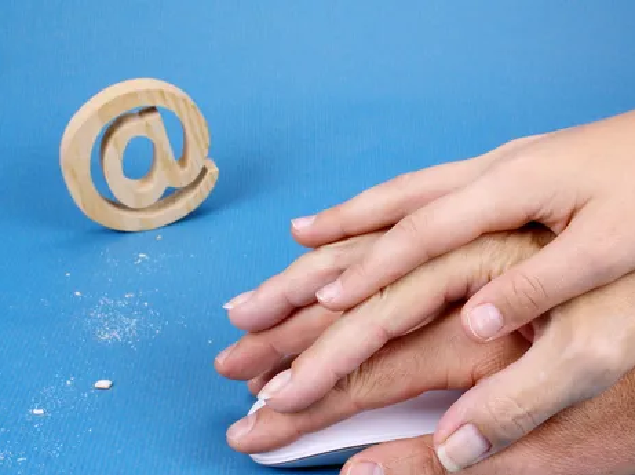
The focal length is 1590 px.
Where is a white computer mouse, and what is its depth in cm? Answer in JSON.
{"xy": [361, 431], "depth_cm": 55.0}
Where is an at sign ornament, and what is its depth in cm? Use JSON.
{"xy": [163, 170], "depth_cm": 72.7}
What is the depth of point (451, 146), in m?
0.803
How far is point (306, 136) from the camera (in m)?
0.818
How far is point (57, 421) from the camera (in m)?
0.579
